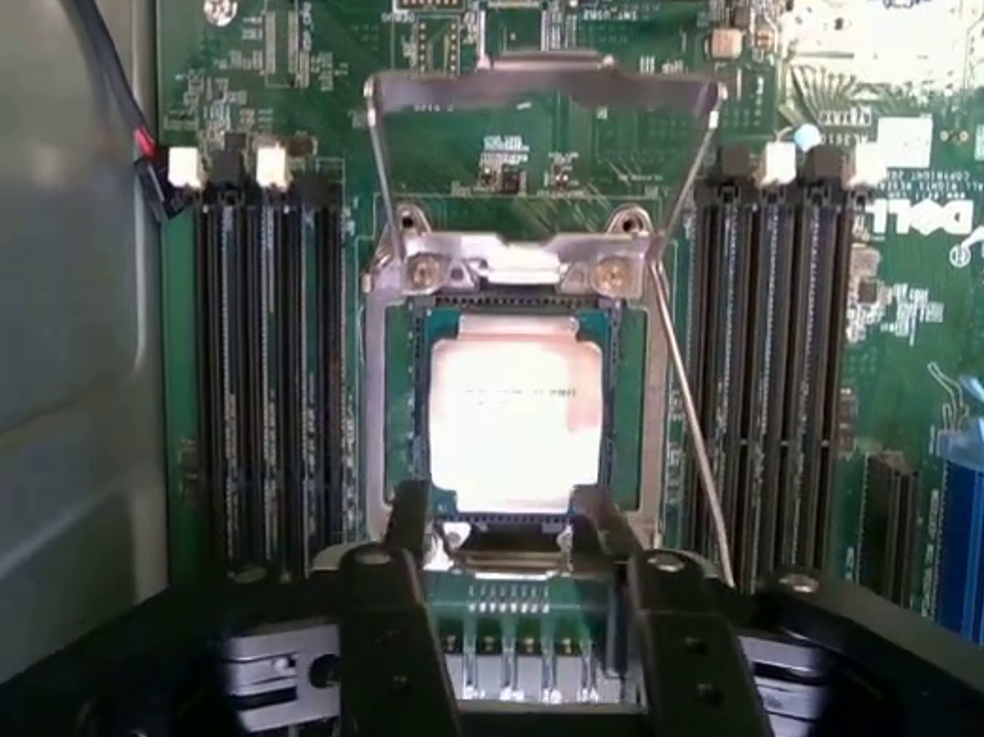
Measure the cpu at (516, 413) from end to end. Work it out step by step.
Physical size ≈ 5.0 cm
Endpoints: (516, 317), (516, 513)
Size in pixels = 513 − 317 = 196 px
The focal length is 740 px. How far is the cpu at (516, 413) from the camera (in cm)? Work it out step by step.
Distance from the camera = focal length × physical size ÷ size in pixels = 740 × 5.0 ÷ 196 = 18.9 cm
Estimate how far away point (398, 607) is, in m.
0.093
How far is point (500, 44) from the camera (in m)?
0.183
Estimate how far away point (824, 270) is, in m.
0.181
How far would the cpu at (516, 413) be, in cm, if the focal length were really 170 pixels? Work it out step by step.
Distance from the camera = focal length × physical size ÷ size in pixels = 170 × 5.0 ÷ 196 = 4.3 cm
